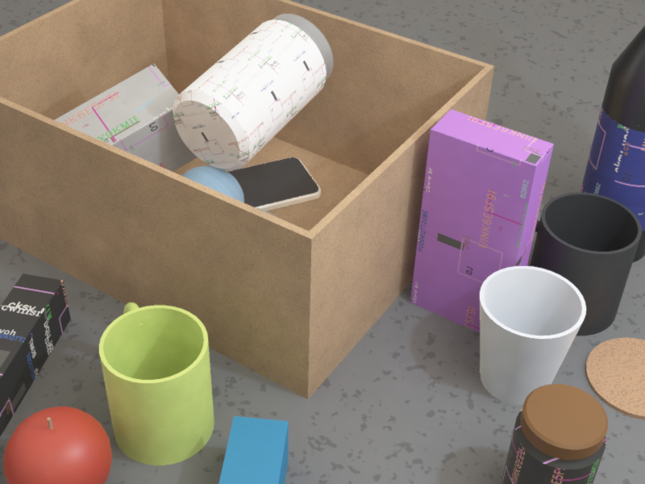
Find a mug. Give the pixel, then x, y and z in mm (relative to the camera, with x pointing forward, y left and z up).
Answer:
(165,404), at (673, 112, -116)

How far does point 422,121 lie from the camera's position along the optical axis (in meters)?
0.928

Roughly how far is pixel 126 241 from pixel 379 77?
1.002 ft

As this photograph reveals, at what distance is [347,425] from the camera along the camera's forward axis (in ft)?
2.460

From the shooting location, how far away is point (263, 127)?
2.655 ft

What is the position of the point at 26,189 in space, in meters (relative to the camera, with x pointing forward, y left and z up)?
(0.840, 0.264, 0.046)

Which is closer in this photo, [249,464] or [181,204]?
[249,464]

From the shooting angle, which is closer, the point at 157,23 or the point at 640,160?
the point at 640,160

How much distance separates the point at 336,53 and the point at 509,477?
464 millimetres

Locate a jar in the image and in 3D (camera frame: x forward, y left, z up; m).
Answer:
[556,438], at (0.620, -0.154, -0.129)

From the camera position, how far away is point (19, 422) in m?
0.744

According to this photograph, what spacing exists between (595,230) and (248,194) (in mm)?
342

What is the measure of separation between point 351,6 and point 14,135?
25.37 inches

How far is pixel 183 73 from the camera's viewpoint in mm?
1084

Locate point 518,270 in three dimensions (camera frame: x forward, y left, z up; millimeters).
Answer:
(765, -159, -23)

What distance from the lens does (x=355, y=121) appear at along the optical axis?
97.6 centimetres

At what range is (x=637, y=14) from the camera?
4.339 ft

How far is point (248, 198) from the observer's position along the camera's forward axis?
0.956m

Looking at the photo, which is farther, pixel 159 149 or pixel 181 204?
pixel 159 149
